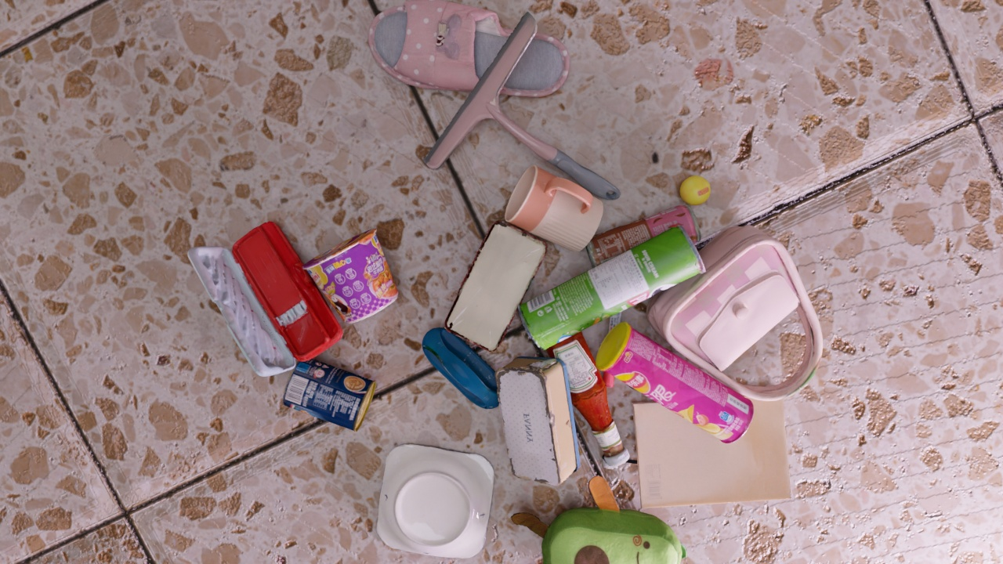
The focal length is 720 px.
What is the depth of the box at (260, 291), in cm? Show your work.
Opposite edges: (236, 241), (307, 361)
Physical span across the line of sight ≈ 18.6 cm
Apparent span = sqrt((307 - 236)^2 + (361 - 241)^2) = 139 px
Depth = focal length * physical span / apparent span = 720 * 18.6 / 139 = 96.3 cm
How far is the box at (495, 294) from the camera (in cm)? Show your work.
Opposite edges: (522, 230), (467, 341)
Physical span across the line of sight ≈ 16.9 cm
Apparent span = sqrt((522 - 467)^2 + (341 - 230)^2) = 124 px
Depth = focal length * physical span / apparent span = 720 * 16.9 / 124 = 98.1 cm
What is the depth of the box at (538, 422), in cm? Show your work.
Opposite edges: (528, 357), (547, 484)
Physical span across the line of sight ≈ 17.6 cm
Apparent span = sqrt((547 - 528)^2 + (484 - 357)^2) = 128 px
Depth = focal length * physical span / apparent span = 720 * 17.6 / 128 = 99.0 cm
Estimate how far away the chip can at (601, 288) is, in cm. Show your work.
Opposite edges: (526, 330), (695, 246)
Physical span across the line of sight ≈ 24.3 cm
Apparent span = sqrt((695 - 526)^2 + (330 - 246)^2) = 189 px
Depth = focal length * physical span / apparent span = 720 * 24.3 / 189 = 92.6 cm
